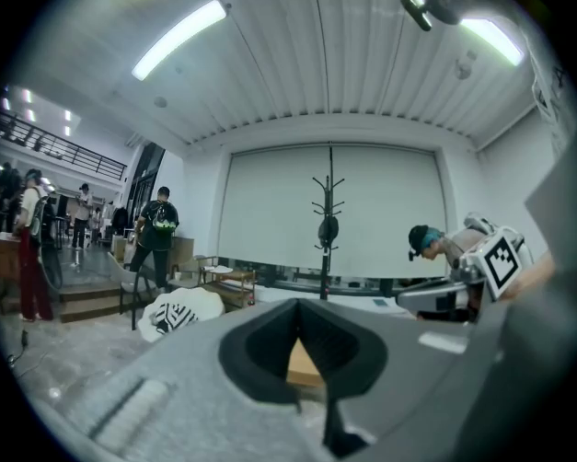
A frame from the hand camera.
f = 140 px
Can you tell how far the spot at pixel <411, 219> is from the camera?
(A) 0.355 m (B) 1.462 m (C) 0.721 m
B
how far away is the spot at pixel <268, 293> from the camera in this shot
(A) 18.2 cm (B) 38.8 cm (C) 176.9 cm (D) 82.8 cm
C
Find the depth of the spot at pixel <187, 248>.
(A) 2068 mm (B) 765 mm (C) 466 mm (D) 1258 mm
A
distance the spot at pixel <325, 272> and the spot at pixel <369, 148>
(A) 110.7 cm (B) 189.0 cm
B
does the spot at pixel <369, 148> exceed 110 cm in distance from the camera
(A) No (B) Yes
B
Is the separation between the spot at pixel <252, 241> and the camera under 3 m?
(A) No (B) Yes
B
